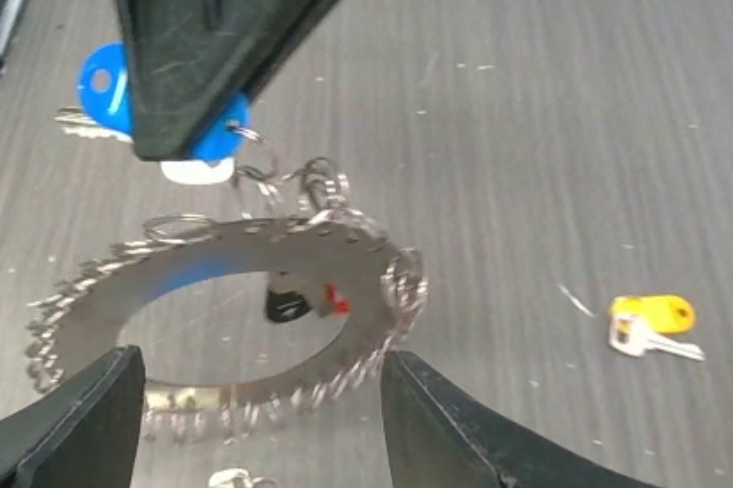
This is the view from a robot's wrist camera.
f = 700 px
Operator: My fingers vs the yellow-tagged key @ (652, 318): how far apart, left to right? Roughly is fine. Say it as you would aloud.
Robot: Right by twenty-two centimetres
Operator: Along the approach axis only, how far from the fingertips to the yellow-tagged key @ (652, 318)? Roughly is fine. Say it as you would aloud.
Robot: Sixteen centimetres
